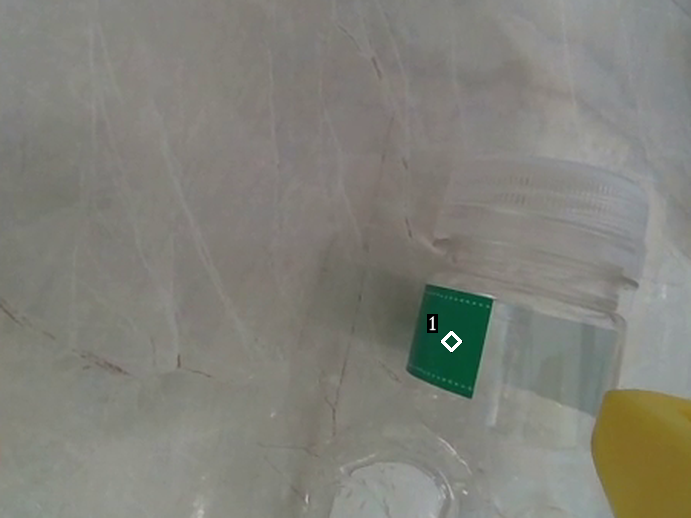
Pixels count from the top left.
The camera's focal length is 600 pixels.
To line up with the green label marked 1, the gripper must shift right.
